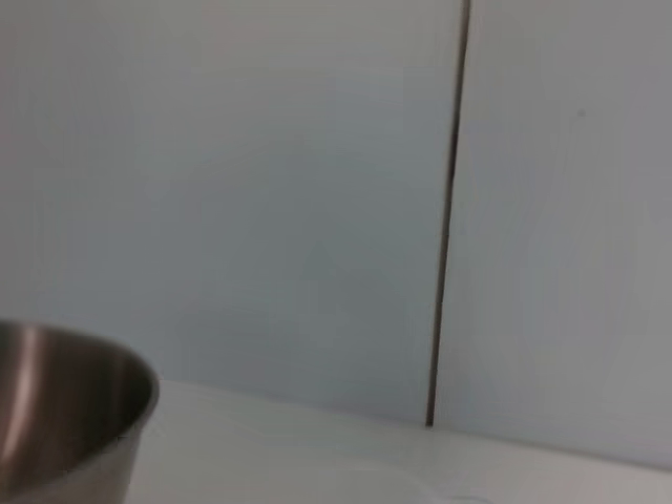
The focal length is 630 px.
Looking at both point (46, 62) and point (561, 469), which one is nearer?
point (561, 469)

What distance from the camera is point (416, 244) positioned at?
1.406 ft

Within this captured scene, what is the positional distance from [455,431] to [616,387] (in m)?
0.111

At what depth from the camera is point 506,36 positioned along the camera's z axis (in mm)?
389

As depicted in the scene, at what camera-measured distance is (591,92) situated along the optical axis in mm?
381

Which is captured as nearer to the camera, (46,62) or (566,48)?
(566,48)

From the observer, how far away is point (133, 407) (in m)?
0.258

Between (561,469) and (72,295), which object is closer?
(561,469)

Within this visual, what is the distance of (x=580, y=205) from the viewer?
394mm

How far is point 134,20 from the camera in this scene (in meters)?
0.481

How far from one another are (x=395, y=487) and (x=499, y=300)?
136 millimetres

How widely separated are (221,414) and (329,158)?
0.198 metres

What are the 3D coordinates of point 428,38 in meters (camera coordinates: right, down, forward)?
(0.054, -0.136, 0.403)

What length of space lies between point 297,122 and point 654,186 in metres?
0.231

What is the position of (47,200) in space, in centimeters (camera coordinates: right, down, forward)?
(-24.4, -4.4, 53.1)

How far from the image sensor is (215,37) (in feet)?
1.494

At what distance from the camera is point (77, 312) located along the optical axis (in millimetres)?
534

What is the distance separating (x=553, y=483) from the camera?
1.295ft

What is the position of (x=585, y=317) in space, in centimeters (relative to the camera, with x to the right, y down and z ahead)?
(15.4, 4.1, 40.7)

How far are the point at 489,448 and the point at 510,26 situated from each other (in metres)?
0.272

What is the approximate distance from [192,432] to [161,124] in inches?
8.93
